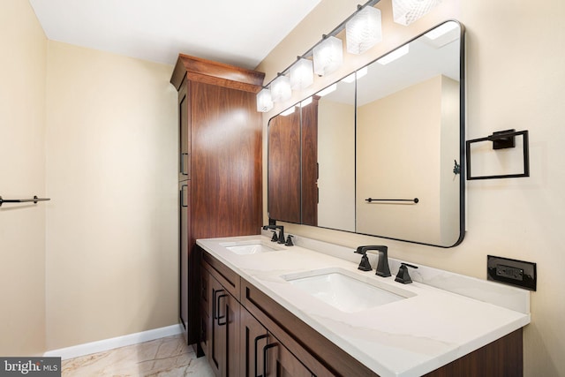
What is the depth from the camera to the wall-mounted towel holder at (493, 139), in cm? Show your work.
Edge pixels: (465, 155), (529, 155)
Real size parallel to the image plane ≈ 20.2 cm
Apparent size = 529 - 465 = 64 px
Focal length ≈ 280 px
Depth = focal length · real size / apparent size = 280 · 20.2 / 64 = 88.4 cm
